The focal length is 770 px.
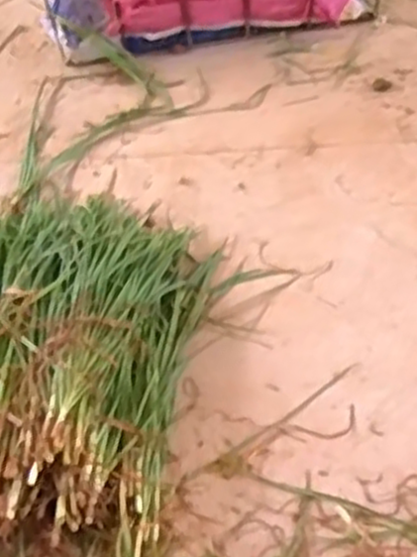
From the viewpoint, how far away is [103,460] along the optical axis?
0.899m

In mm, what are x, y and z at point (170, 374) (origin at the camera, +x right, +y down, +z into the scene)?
(-50, 127, 1043)

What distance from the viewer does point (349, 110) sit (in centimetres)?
149.5

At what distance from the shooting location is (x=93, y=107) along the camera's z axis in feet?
5.167

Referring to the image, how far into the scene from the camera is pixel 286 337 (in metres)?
1.093

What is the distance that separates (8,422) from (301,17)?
122.3cm

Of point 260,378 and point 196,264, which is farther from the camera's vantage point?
point 196,264

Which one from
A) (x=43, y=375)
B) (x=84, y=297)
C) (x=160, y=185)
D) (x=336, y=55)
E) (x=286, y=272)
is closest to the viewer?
(x=43, y=375)

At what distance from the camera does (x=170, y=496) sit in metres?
0.926

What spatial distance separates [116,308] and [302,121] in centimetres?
65.5

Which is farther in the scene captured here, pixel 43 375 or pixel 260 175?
pixel 260 175

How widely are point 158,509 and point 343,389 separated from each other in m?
0.286

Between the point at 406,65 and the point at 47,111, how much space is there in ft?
2.514

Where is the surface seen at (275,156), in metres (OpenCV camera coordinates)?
(0.126, -0.229, 1.418)

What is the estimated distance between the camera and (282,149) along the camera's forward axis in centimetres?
143.8

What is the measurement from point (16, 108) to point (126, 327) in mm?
779

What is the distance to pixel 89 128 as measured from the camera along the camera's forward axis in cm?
151.5

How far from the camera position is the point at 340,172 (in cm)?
135.4

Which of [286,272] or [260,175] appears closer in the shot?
[286,272]

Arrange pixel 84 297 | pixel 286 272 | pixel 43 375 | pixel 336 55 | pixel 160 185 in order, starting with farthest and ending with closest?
1. pixel 336 55
2. pixel 160 185
3. pixel 286 272
4. pixel 84 297
5. pixel 43 375

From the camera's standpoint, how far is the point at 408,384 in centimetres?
101.1

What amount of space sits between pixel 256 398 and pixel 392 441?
0.599ft

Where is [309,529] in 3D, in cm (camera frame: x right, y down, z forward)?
(11.5, 28.2, 88.3)
